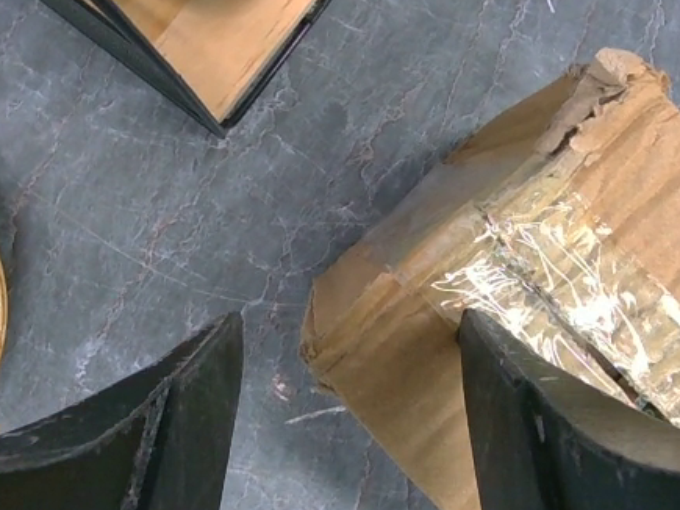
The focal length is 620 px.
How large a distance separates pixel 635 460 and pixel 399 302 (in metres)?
0.09

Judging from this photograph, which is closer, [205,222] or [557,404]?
[557,404]

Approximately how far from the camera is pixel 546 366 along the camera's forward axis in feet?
0.35

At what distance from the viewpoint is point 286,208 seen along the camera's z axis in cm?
28.4

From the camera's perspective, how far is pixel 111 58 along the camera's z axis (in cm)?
28.1

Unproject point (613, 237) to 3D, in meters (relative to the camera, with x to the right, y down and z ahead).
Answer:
(0.067, -0.004, 0.149)

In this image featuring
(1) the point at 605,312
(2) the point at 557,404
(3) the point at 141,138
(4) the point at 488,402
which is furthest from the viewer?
(3) the point at 141,138

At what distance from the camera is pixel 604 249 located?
149mm

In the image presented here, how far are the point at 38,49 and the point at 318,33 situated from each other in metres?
0.13

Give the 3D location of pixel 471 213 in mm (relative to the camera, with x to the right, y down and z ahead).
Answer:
(32, -10, 150)

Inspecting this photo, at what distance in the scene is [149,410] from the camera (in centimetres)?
9.1

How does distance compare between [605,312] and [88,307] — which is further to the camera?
[88,307]

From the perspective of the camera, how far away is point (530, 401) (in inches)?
3.67

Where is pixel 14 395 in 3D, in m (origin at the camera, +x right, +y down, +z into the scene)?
(-0.148, 0.064, 0.282)

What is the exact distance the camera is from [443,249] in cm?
14.9

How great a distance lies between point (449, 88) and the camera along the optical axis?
28.5 cm

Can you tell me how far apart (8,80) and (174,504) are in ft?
0.82

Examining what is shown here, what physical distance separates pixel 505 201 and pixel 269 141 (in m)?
0.16

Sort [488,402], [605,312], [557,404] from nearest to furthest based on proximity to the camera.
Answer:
[557,404] → [488,402] → [605,312]

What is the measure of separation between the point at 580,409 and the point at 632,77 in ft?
0.30

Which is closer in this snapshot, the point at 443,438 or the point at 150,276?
the point at 443,438

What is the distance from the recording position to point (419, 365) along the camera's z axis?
15.2cm

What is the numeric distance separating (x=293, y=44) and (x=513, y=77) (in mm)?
104
